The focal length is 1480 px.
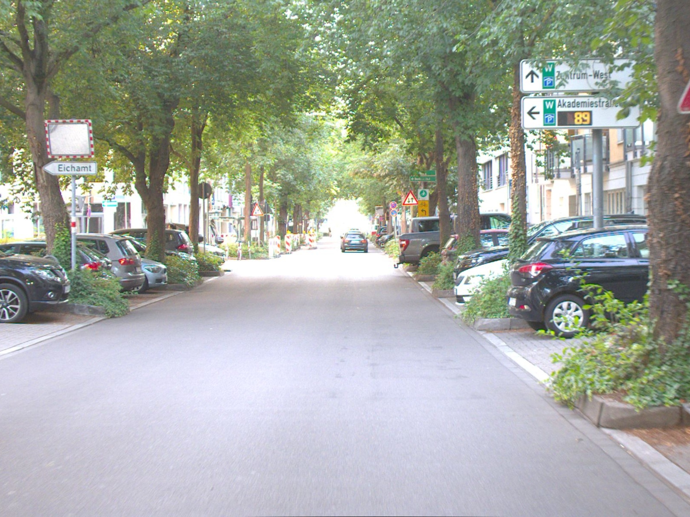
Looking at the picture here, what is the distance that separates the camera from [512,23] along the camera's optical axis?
2195 centimetres

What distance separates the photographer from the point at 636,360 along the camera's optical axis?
11.8 meters

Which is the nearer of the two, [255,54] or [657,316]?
[657,316]

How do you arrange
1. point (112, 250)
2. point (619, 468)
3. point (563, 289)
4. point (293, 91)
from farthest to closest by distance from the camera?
point (293, 91), point (112, 250), point (563, 289), point (619, 468)

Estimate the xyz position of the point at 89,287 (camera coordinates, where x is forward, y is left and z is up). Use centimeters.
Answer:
(2813, 484, -54)

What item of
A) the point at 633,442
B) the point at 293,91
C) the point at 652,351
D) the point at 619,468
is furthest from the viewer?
the point at 293,91

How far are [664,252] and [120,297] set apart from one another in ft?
59.7

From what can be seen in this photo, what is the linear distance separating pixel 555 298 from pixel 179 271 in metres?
22.6

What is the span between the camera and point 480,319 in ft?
79.9

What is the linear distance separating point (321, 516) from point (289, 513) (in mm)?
211

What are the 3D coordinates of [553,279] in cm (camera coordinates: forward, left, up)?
(2039, -288, -29)

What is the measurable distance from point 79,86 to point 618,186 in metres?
23.5

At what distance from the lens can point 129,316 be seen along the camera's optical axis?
90.6 feet

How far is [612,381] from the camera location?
1197 centimetres

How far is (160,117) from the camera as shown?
3915 cm

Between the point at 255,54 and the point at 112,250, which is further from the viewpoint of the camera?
the point at 255,54

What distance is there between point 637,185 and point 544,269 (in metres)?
27.9

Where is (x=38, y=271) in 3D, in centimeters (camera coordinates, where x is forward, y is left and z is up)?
(2579, 534, -23)

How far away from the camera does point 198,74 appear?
37165 millimetres

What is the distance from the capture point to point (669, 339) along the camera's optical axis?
11590mm

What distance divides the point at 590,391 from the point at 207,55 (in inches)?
1040

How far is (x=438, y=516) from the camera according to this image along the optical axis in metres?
7.83
